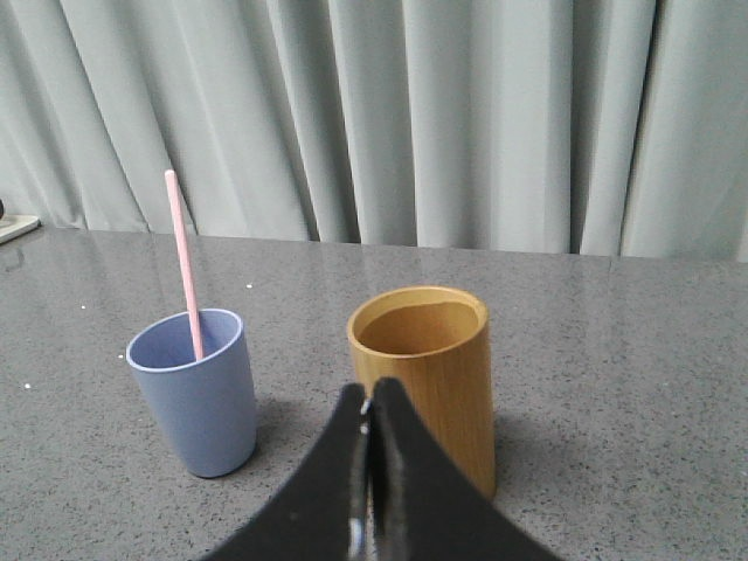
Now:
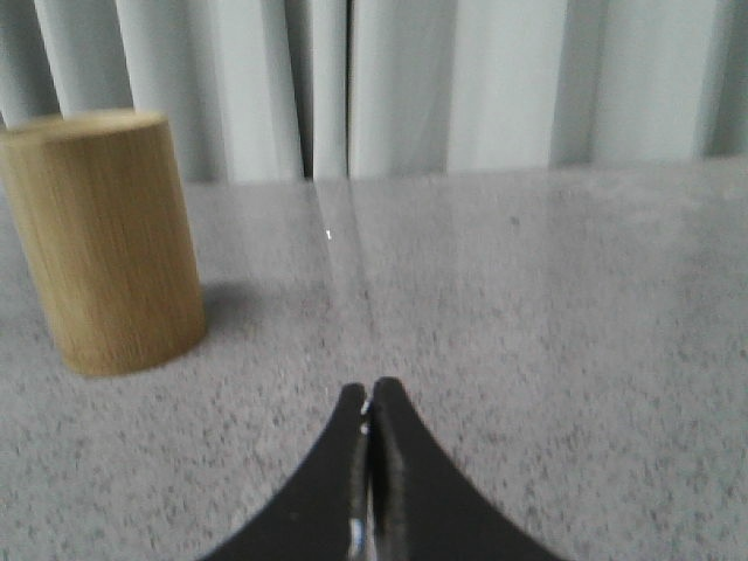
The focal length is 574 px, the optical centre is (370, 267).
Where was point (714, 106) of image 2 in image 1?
out of view
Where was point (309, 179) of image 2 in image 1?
[576, 257]
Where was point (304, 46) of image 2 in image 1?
[588, 126]
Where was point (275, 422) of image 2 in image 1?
out of view
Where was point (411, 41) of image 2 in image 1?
[717, 123]
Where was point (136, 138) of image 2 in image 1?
[467, 356]
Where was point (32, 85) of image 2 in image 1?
[330, 155]
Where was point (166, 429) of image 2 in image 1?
out of view
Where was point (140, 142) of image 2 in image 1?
[470, 357]
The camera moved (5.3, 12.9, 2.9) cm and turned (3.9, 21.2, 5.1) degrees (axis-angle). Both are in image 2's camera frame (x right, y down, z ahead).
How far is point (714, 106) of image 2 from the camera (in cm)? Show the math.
In image 1: out of view, so can't triangulate
Estimated depth: about 64.6 cm
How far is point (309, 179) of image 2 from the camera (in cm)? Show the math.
In image 1: (576, 257)
Lens distortion: small
With the camera's turn undone = (576, 257) rotated by (-3.9, -21.2, -5.1) degrees = (356, 288)
Disparity in y = 288 - 179 = 109 px
Pixels from centre = 288 - 267 = 21 px
Depth = (focal length * move down - pixels from centre * move ahead) / disparity = (574 * 12.9 - 21 * 2.9) / 109 = (7404.6 - 60.9) / 109 = 7343.7 / 109 = 67.4 cm
